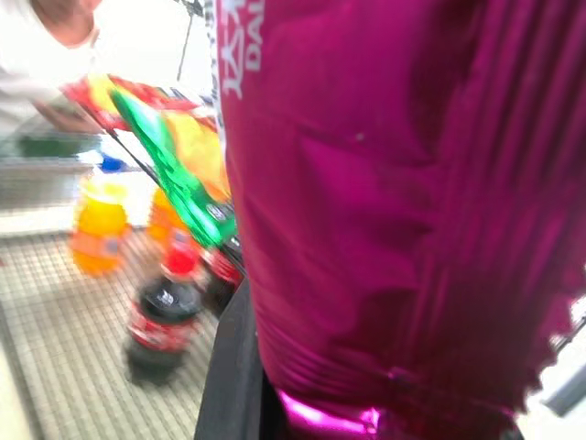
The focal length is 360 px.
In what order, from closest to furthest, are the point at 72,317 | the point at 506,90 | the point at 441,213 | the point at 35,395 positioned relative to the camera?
the point at 506,90 → the point at 441,213 → the point at 35,395 → the point at 72,317

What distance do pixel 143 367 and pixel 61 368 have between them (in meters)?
0.080

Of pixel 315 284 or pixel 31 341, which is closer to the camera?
pixel 315 284

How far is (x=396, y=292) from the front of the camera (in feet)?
0.179

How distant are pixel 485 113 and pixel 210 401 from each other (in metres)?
0.067

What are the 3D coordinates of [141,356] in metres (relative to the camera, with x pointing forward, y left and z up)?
(0.317, 0.131, -0.120)

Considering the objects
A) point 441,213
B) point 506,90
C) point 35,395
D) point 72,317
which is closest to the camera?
point 506,90

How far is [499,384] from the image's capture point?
2.18 inches

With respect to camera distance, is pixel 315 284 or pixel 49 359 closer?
pixel 315 284

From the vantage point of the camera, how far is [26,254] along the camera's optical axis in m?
0.444

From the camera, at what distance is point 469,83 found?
8.4 cm

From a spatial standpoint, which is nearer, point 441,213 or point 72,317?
point 441,213

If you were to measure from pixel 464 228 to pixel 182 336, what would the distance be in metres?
0.280

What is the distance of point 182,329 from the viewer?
31.0 cm

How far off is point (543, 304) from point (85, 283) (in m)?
0.483

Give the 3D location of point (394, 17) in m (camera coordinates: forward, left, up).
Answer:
(0.080, -0.023, 0.045)

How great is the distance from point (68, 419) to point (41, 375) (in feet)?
0.170

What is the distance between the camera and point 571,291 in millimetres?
48

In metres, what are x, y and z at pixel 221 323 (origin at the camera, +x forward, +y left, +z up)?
(0.074, 0.014, -0.021)

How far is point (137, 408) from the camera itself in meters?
0.327

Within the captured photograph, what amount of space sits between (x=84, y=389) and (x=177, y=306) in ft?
0.400

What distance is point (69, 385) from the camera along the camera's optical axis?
1.057 ft

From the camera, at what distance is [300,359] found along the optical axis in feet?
0.191
